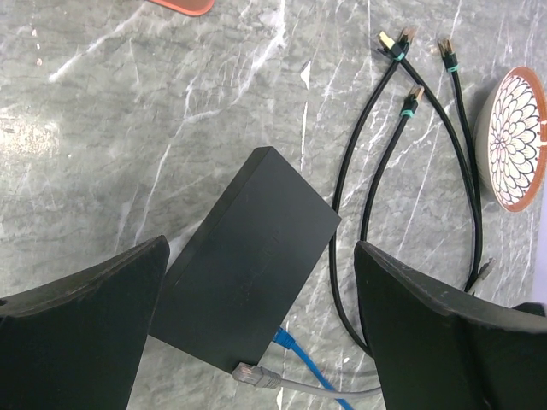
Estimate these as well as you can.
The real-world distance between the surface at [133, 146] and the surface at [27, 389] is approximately 181 mm.
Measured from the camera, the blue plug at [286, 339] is 294 mm away.
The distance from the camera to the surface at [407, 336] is 89 mm.
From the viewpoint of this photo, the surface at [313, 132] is 311 mm away.
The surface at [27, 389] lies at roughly 69 mm from the camera.
